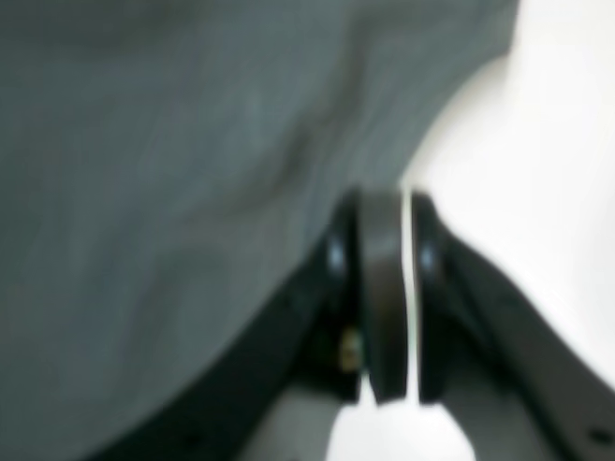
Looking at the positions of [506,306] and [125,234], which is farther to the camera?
[125,234]

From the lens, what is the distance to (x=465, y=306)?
8.0 cm

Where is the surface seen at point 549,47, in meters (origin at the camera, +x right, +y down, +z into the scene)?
(0.096, -0.073, 0.195)

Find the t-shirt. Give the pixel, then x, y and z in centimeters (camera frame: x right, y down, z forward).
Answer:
(37, 159), at (-8.7, -2.3, 19.0)

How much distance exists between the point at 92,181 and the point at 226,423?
15.0 centimetres

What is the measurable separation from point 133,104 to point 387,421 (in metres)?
0.158

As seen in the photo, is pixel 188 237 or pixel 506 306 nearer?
pixel 506 306

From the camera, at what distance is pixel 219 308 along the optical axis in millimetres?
204

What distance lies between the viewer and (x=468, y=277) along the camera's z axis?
8.4 cm

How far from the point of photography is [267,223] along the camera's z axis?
19.9 centimetres

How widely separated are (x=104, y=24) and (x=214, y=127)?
0.045 metres

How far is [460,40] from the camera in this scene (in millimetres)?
192

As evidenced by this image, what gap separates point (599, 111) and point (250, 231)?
0.497 ft

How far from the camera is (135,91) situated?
189 mm

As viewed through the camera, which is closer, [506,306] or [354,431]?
[506,306]

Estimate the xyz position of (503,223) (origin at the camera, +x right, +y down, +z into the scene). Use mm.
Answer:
(82, -3, 206)

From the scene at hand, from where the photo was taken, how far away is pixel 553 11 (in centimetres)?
19.3

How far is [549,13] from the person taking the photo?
7.58 inches
